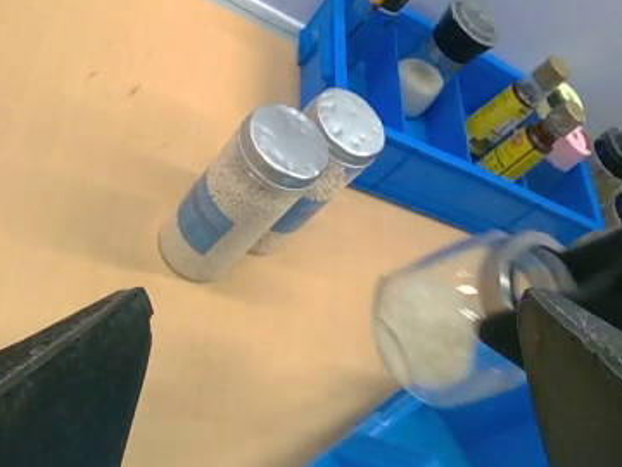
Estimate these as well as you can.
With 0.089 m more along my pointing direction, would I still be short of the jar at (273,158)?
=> Yes
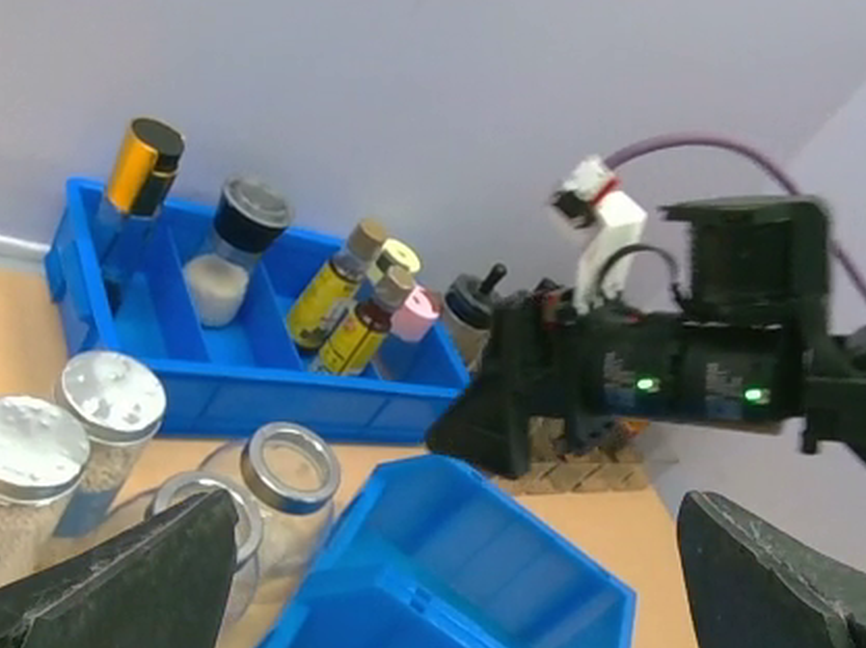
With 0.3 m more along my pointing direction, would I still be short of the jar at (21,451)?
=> No
